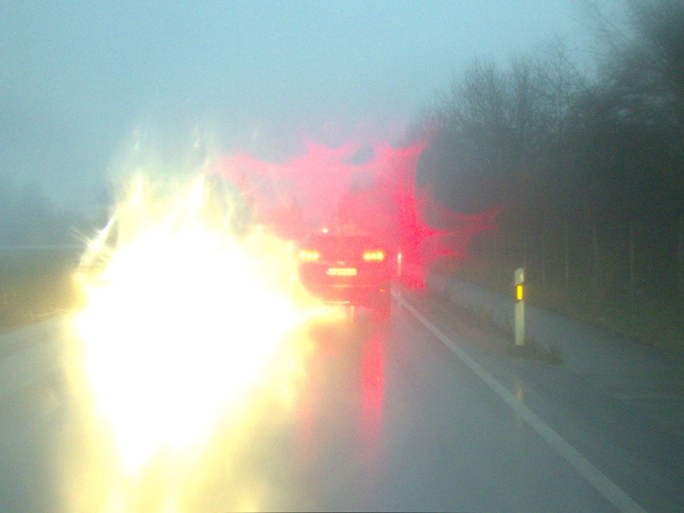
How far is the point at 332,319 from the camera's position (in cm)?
2454

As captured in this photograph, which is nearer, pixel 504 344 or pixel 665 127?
pixel 504 344

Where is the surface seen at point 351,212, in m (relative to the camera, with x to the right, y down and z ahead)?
(0.16, -0.73, 24.54)

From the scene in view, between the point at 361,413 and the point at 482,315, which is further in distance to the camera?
the point at 361,413

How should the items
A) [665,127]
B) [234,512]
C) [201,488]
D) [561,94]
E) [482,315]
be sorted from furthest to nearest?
[561,94] → [665,127] → [482,315] → [201,488] → [234,512]

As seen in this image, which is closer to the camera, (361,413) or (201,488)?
(201,488)

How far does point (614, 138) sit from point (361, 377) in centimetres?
1127

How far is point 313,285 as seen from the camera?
24.6 metres

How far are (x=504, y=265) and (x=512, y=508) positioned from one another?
12178 mm

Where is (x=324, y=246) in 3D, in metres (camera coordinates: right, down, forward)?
(-0.30, -0.17, 24.59)

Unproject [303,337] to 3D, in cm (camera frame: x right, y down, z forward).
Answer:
(-64, 136, 2464)

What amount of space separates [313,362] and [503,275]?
5.29 m

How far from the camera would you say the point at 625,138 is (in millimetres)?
32462

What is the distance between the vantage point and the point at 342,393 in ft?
80.1

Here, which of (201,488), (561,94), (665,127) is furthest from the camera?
(561,94)

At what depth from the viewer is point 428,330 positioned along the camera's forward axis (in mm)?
24569

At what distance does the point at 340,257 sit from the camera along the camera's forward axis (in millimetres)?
24456

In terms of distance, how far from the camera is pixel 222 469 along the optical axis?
940 cm

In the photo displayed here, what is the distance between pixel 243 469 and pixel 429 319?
49.9ft

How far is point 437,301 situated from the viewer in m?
24.6

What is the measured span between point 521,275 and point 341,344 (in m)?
5.23

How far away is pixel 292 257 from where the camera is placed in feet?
80.7

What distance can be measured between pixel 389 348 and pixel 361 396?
3.08ft
